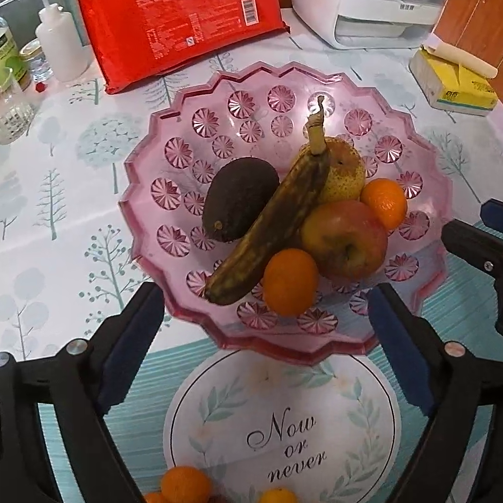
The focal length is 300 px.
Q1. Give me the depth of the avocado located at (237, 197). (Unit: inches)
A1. 9 inches

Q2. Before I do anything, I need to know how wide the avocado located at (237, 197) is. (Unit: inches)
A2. 2 inches

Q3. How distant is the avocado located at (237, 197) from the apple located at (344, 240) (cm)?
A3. 9 centimetres

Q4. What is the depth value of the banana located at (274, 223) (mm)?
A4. 218 millimetres

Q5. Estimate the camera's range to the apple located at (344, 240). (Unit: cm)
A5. 20 centimetres

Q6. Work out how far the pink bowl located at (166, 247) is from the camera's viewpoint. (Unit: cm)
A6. 21 centimetres

